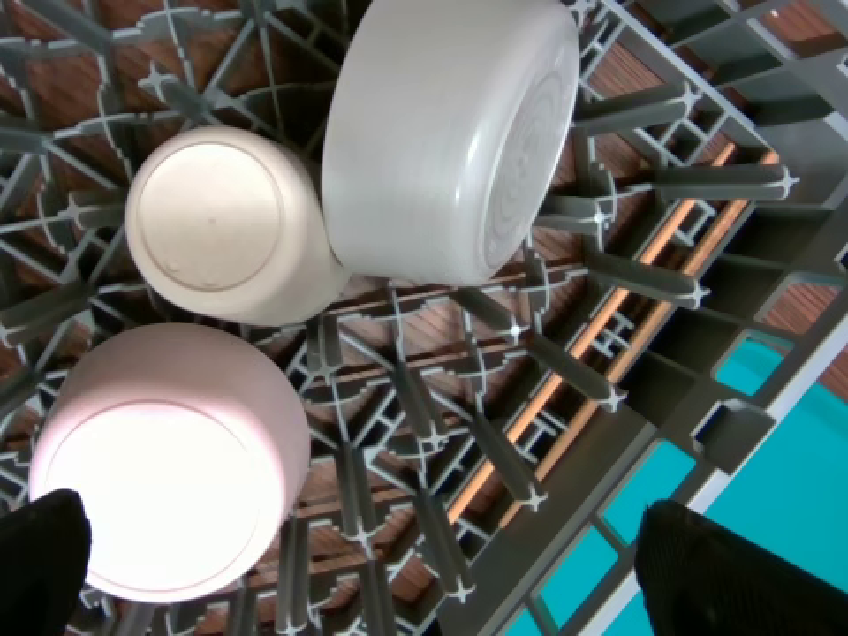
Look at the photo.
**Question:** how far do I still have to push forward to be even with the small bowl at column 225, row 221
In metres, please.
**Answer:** That'd be 0.097 m.

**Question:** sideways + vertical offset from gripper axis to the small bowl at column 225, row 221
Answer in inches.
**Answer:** You'd move 1.6 in to the left and 0.9 in up.

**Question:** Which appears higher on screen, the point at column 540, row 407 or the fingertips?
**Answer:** In the picture, the point at column 540, row 407 appears higher than the fingertips.

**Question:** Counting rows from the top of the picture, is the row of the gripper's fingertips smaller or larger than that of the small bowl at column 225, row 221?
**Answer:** The row number is larger for the gripper's fingertips.

